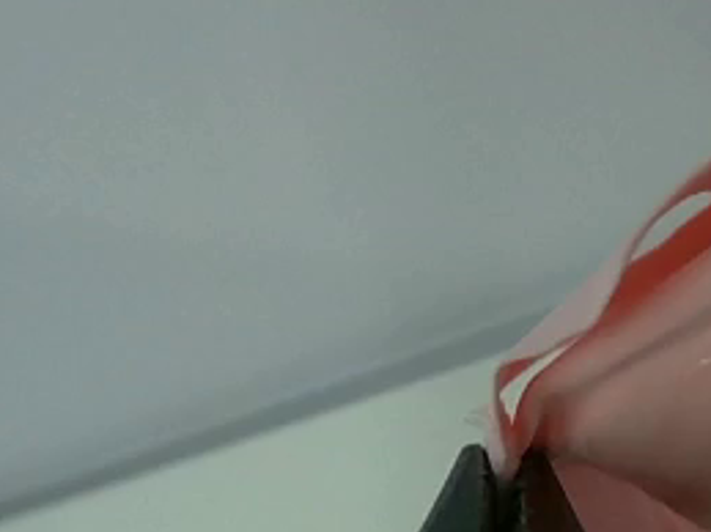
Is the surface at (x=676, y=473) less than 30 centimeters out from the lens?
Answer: yes
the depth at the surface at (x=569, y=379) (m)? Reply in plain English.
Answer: In camera coordinates, the surface at (x=569, y=379) has a depth of 0.140 meters.
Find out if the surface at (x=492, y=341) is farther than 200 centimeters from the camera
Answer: no
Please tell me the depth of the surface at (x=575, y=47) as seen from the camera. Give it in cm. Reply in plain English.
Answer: The estimated depth of the surface at (x=575, y=47) from the camera is 43.7 centimeters.
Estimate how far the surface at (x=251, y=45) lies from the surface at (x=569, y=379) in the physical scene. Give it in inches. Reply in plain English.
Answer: The 3D distance between the surface at (x=569, y=379) and the surface at (x=251, y=45) comes to 13.0 inches.
